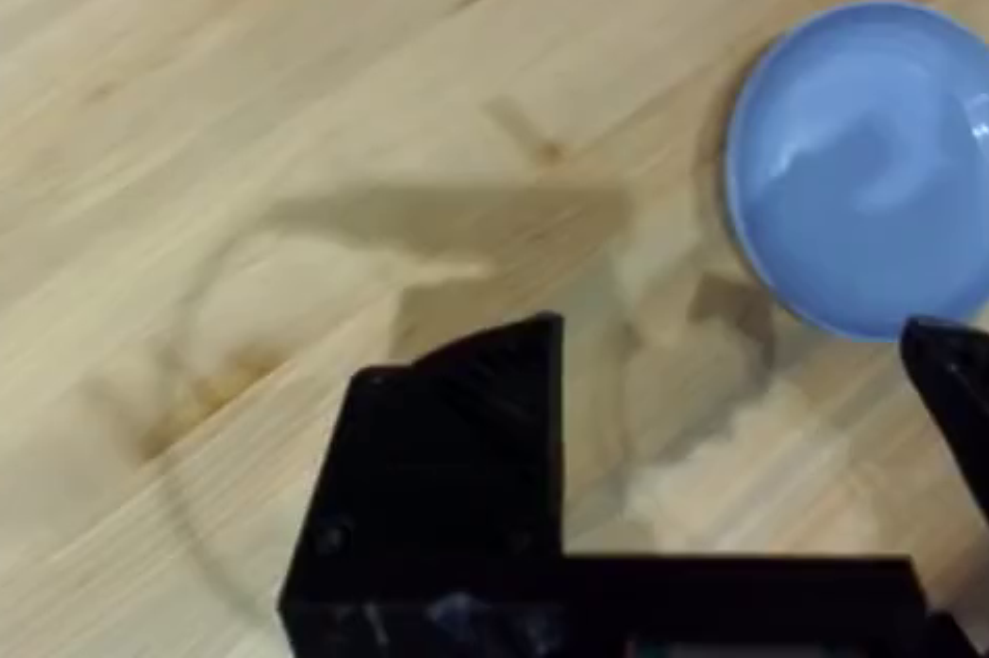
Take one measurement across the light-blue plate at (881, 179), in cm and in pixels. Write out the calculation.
Real span ≈ 17.6 cm
Opposite edges: (880, 1), (880, 339)
Span in pixels = 339 - 1 = 338 px
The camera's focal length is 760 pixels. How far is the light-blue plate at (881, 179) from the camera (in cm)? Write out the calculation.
Distance from the camera = focal length * real span / span in pixels = 760 * 17.6 / 338 = 39.6 cm
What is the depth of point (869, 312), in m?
0.40
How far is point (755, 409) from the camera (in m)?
0.40
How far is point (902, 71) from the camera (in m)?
0.41
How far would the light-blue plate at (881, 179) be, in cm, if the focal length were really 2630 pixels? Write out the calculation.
Distance from the camera = focal length * real span / span in pixels = 2630 * 17.6 / 338 = 136.9 cm
